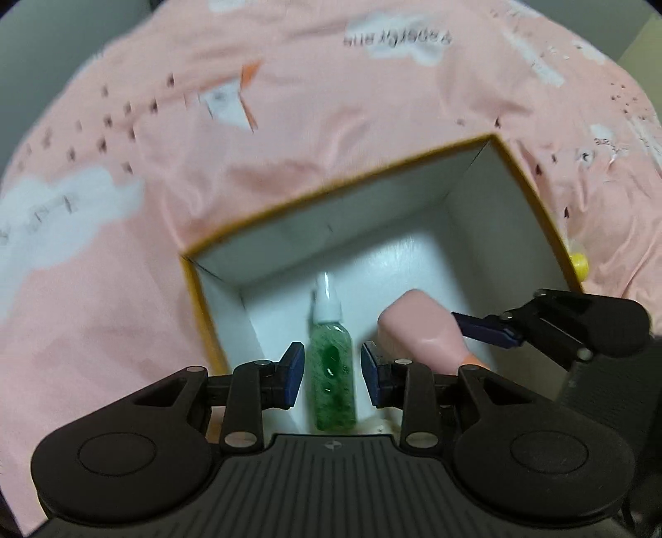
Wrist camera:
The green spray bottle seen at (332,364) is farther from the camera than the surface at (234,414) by 14.0 cm.
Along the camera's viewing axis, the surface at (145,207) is 19.7 cm out.
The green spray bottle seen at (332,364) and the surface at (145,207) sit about 18.1 cm from each other.
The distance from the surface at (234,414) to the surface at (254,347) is 15.1 cm.
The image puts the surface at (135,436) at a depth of 5.3 cm.
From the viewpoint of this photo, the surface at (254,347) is 21.6 cm away.
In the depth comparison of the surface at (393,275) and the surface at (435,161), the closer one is the surface at (435,161).
